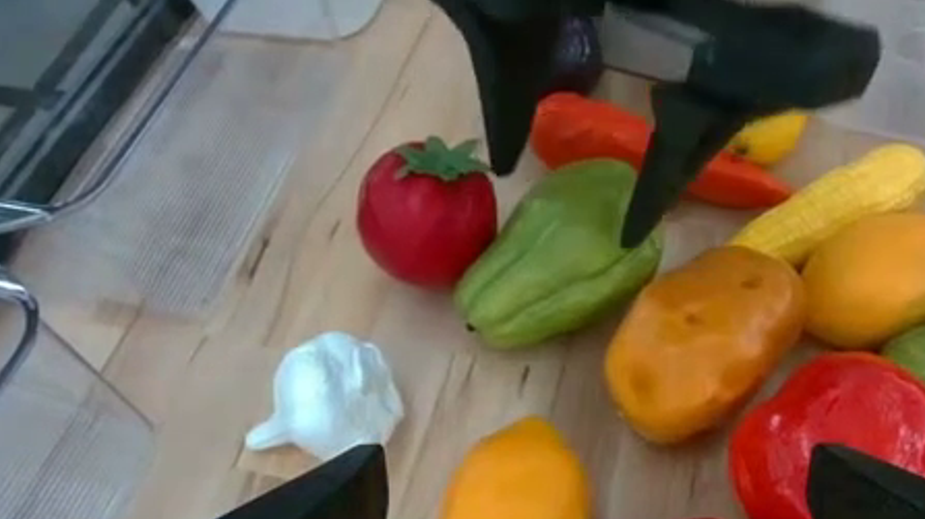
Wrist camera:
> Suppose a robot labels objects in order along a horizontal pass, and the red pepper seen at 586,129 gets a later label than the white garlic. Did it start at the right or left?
left
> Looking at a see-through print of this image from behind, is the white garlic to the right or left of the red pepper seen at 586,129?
right
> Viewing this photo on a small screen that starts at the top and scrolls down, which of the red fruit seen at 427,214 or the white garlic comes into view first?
the red fruit
